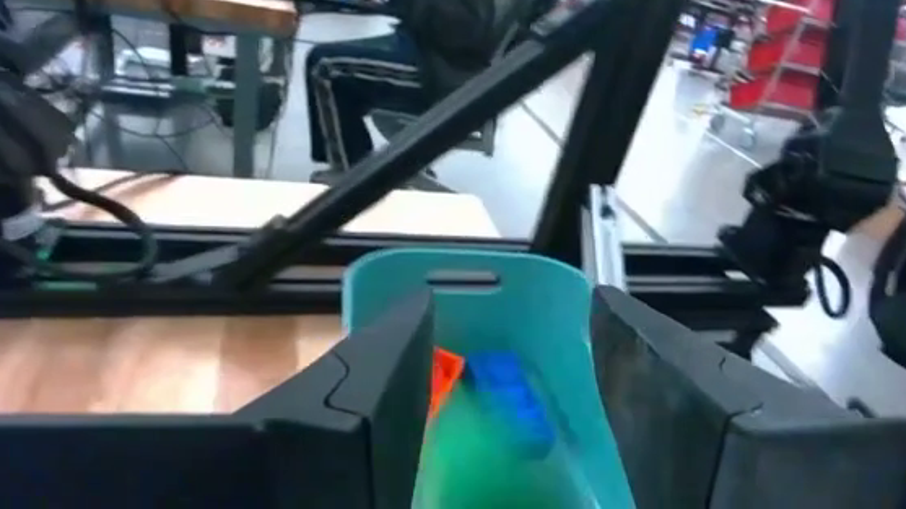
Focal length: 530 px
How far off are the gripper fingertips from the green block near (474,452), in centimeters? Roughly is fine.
20
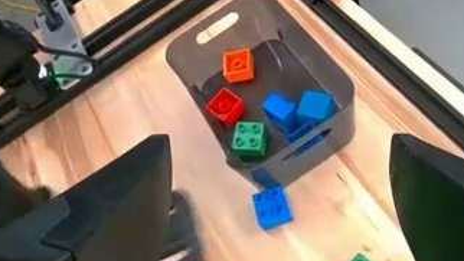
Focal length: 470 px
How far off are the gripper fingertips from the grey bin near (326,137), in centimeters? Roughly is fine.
36
